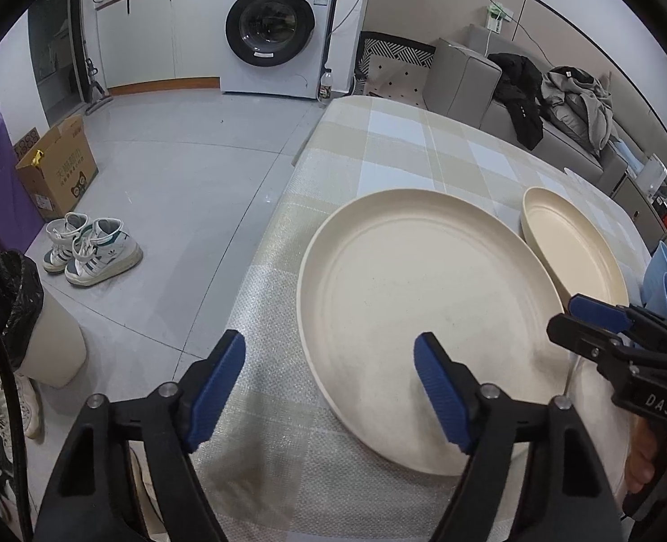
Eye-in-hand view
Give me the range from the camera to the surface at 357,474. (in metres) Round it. 0.11 m
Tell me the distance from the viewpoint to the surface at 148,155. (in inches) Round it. 47 in
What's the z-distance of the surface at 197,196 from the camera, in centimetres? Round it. 106 cm
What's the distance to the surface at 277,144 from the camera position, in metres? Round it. 1.35 m
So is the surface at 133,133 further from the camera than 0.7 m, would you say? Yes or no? Yes
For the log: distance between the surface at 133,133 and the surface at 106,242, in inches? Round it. 46 in
